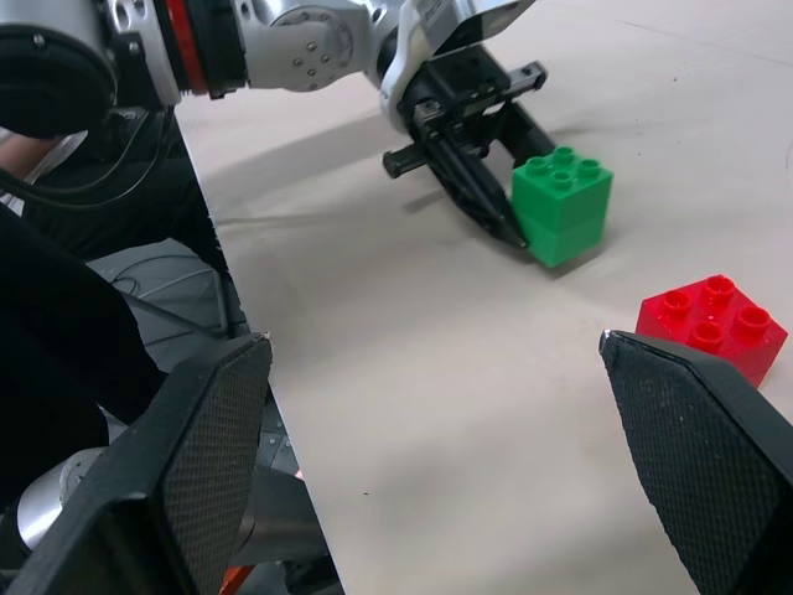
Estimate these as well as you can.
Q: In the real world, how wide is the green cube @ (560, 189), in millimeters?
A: That'd be about 41 millimeters.
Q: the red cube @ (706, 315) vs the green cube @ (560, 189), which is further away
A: The green cube lies farther out.
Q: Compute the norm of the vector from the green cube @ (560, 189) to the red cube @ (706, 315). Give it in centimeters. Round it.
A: About 7 centimeters, straight-line.
